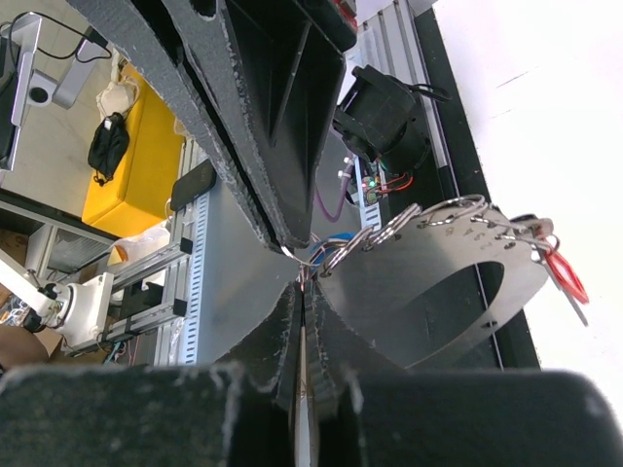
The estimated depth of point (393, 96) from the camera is 17.9 in.
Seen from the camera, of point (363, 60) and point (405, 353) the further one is point (363, 60).
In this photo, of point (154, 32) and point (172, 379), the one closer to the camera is point (172, 379).
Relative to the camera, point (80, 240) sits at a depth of 111.9 in.
